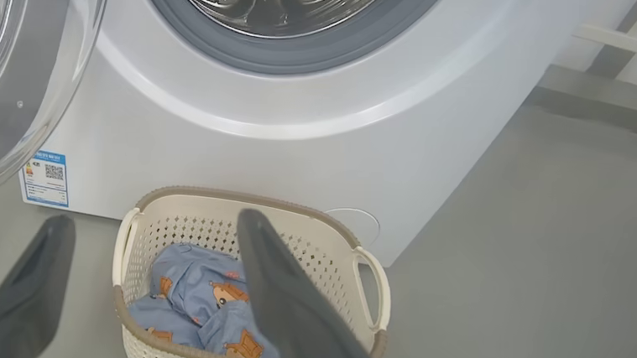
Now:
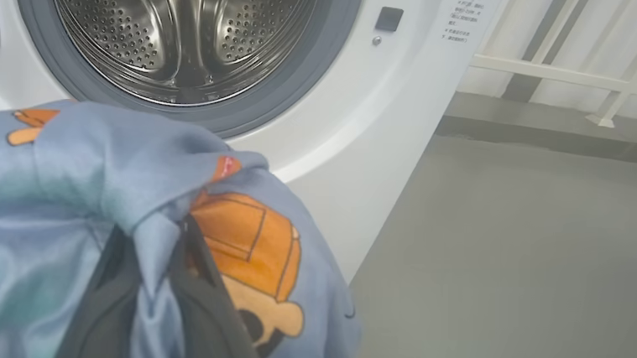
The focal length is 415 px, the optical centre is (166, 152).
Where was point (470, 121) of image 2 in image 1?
[552, 92]
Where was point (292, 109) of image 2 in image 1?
[388, 46]
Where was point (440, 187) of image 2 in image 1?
[510, 157]
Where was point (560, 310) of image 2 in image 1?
[627, 290]
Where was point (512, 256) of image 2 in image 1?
[582, 232]
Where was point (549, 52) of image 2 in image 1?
out of view
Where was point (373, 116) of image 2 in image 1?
[476, 58]
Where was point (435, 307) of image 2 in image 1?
[497, 271]
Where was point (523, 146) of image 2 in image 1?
[604, 124]
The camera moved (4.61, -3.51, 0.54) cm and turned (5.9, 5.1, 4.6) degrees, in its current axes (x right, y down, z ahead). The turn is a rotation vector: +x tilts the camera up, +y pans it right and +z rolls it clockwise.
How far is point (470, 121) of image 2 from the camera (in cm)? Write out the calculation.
Match in image 1: (552, 92)
Lens distortion: too large to triangulate
Estimated depth ≈ 122.7 cm
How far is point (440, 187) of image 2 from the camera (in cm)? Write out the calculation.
Match in image 1: (510, 157)
Lens distortion: too large to triangulate
Estimated depth ≈ 99.4 cm
